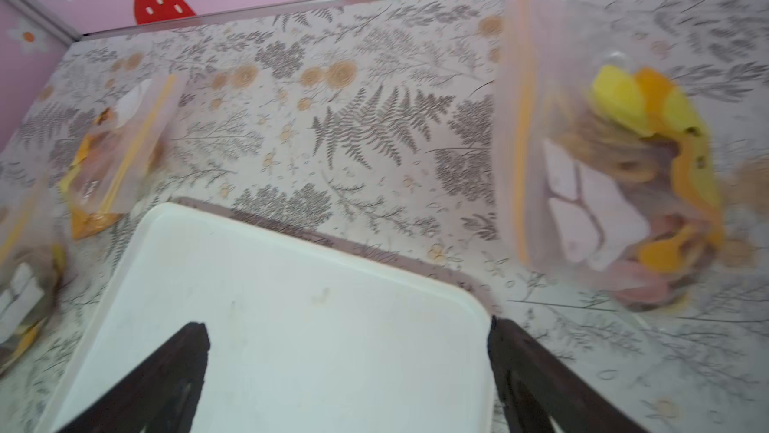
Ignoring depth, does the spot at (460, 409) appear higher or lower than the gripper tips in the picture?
Lower.
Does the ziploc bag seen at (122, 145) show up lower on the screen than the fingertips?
Nope.
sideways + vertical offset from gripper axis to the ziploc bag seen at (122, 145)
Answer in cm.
Left by 23.8 cm and down by 2.4 cm.
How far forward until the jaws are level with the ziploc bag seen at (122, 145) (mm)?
Approx. 222 mm.
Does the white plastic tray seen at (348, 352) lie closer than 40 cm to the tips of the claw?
Yep.
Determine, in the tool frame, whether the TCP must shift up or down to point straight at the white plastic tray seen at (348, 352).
Down.
